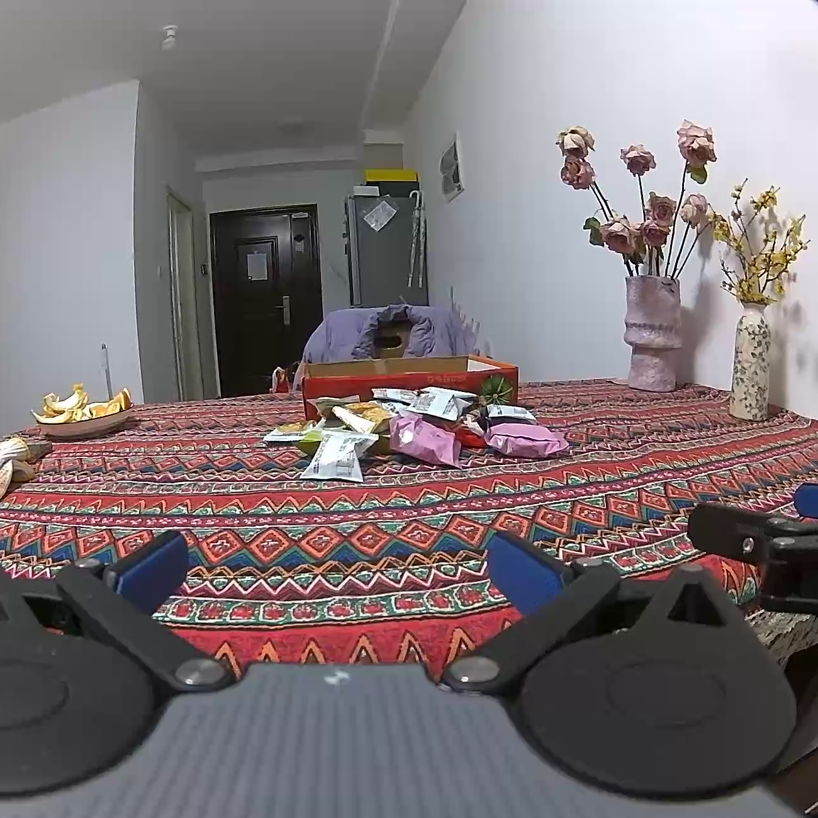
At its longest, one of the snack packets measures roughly 8 cm.
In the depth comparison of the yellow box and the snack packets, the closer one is the snack packets.
